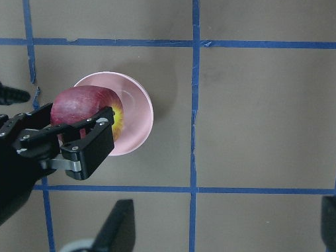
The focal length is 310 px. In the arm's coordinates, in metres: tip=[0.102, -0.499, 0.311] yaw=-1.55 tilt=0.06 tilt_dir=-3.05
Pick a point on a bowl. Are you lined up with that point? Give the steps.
Bowl: at (140, 120)
Spot straight below the gripper: (211, 98)
Error right in the image ~ -0.107 m
Error up in the image ~ -0.027 m
Image right, in the arm's axes = (cos(yaw), sin(yaw)) = (cos(-1.55), sin(-1.55)) = (0.021, -1.000)
Image up, in the arm's axes = (-sin(yaw), cos(yaw)) = (1.000, 0.021)
Move = error right * image right + error up * image up = -0.107 * (0.021, -1.000) + (-0.027) * (1.000, 0.021) = (-0.029, 0.106) m
New position = tip + move = (0.102, -0.499) + (-0.029, 0.106) = (0.073, -0.393) m
Distance to move = sqrt((-0.029)**2 + 0.106**2) = 0.110 m
Lined up (within 0.02 m)? 0.110 >= 0.02, so no
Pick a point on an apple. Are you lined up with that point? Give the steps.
Apple: at (79, 113)
Spot straight below the gripper: (211, 98)
Error right in the image ~ -0.141 m
Error up in the image ~ 0.014 m (measured parallel to the ground, though from here the point appears below the landing spot)
Image right, in the arm's axes = (cos(yaw), sin(yaw)) = (cos(-1.55), sin(-1.55)) = (0.021, -1.000)
Image up, in the arm's axes = (-sin(yaw), cos(yaw)) = (1.000, 0.021)
Move = error right * image right + error up * image up = -0.141 * (0.021, -1.000) + 0.014 * (1.000, 0.021) = (0.011, 0.141) m
New position = tip + move = (0.102, -0.499) + (0.011, 0.141) = (0.113, -0.358) m
Distance to move = sqrt(0.011**2 + 0.141**2) = 0.141 m
Lined up (within 0.02 m)? 0.141 >= 0.02, so no
